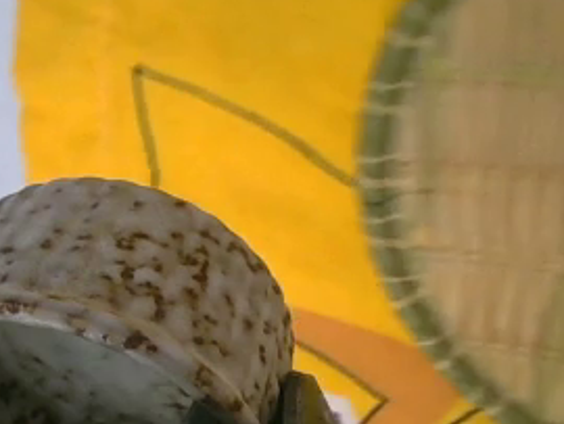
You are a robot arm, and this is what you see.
Compute the depth of the spot at pixel (299, 13) in camera coordinates. Answer in a sentence.
In camera coordinates, the spot at pixel (299, 13) has a depth of 254 mm.
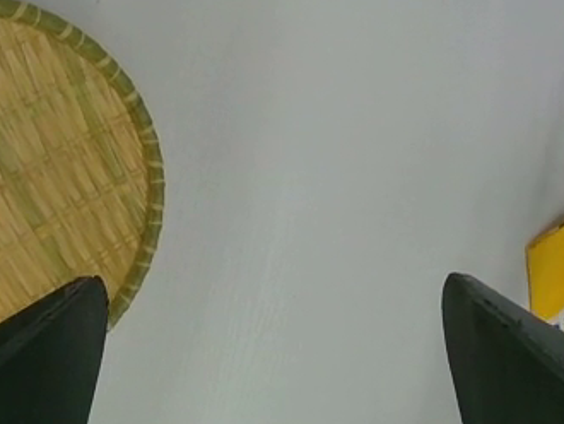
Compute the depth of the spot at pixel (542, 325) in camera coordinates. Answer in a sentence.
In camera coordinates, the spot at pixel (542, 325) has a depth of 108 mm.
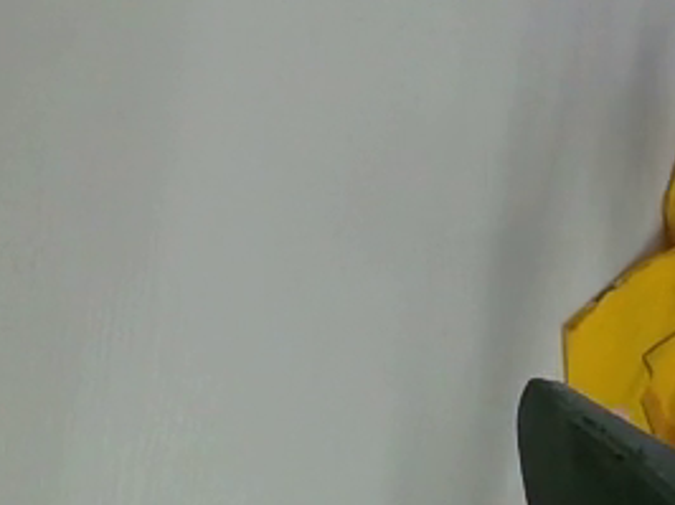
Compute the depth of the spot at pixel (166, 300) in camera coordinates. Answer in a sentence.
In camera coordinates, the spot at pixel (166, 300) has a depth of 406 mm.
